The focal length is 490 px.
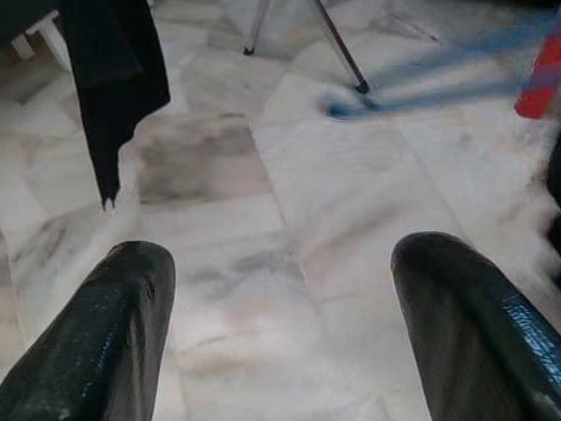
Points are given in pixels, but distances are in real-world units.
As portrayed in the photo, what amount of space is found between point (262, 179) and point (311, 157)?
12.0cm

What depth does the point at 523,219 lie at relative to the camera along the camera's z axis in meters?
0.93

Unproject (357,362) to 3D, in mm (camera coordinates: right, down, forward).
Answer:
(127, 253, 795)

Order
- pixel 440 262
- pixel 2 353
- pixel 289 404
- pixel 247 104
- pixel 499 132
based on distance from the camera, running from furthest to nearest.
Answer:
pixel 247 104 → pixel 499 132 → pixel 2 353 → pixel 289 404 → pixel 440 262

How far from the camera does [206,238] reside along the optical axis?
98.4cm

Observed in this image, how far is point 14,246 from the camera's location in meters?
1.06

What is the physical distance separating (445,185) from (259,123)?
0.46 m

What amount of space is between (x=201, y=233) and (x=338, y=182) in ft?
1.01

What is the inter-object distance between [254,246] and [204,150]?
0.32m

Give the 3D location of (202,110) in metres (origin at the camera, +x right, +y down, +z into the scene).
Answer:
(-0.205, -0.258, 1.249)

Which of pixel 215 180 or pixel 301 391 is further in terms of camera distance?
pixel 215 180

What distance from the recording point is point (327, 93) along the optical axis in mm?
1209

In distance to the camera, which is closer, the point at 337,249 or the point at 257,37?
the point at 337,249

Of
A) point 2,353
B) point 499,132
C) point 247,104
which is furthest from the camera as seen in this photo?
point 247,104

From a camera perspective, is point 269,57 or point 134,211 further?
point 269,57

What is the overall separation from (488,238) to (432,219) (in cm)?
10.5

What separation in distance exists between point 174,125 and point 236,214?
0.36m

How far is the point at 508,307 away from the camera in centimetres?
6.9

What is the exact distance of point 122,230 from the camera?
3.399 ft

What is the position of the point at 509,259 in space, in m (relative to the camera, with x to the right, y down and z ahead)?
(0.412, 0.088, 0.883)

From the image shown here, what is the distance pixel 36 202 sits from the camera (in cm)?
114.0

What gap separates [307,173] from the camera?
3.440 feet

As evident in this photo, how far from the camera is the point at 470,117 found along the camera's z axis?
107.9cm
